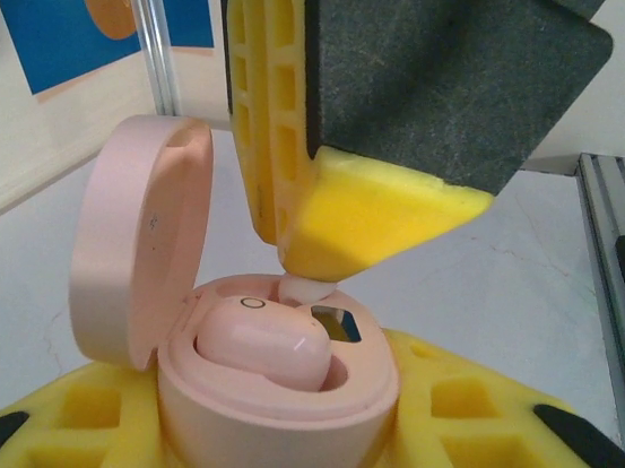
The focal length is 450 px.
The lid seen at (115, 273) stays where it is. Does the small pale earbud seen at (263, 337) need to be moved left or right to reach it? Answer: left
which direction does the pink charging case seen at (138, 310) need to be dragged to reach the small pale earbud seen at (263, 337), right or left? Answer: right
